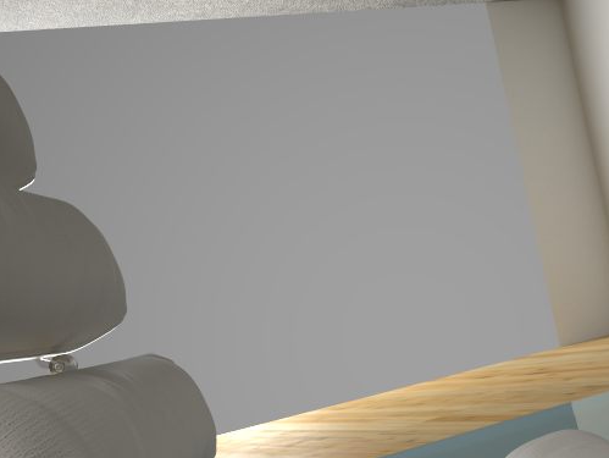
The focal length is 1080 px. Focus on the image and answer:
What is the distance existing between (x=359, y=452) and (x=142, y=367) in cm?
332

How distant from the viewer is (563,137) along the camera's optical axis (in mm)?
7616

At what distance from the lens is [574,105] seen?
7.70 m

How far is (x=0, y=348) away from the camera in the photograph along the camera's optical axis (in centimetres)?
76

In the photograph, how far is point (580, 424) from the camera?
351cm

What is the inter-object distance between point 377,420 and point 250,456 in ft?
2.20

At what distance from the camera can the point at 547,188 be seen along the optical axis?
7.49 metres

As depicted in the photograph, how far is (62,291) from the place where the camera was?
0.80 metres

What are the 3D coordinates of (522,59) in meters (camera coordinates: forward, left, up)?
(7.59, -1.54, 1.19)

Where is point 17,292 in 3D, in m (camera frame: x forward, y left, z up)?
(0.69, 0.18, -0.04)

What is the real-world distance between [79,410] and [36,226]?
20 cm

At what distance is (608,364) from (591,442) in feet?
15.5

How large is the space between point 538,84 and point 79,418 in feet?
24.1

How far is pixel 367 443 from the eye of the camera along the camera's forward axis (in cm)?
428

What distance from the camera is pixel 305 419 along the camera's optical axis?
6.05 meters

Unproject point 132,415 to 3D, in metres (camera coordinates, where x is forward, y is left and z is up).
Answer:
(0.65, 0.10, -0.11)

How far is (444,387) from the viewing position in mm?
6115
